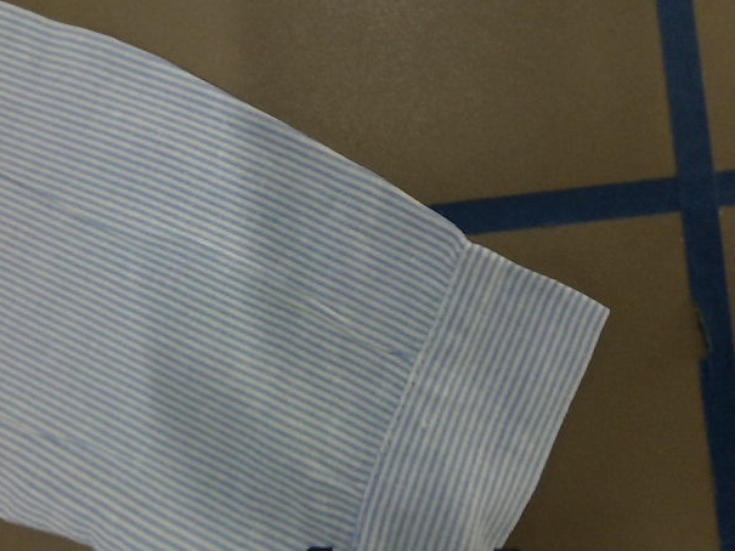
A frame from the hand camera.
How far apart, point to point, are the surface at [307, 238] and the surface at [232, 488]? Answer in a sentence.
The actual distance between the surface at [307, 238] and the surface at [232, 488] is close to 7.5 cm.
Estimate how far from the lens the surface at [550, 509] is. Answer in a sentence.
Seen from the camera, the surface at [550, 509] lies at a depth of 15.6 cm.
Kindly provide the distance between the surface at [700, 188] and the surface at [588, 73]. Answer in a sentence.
The surface at [700, 188] and the surface at [588, 73] are 4.5 cm apart.
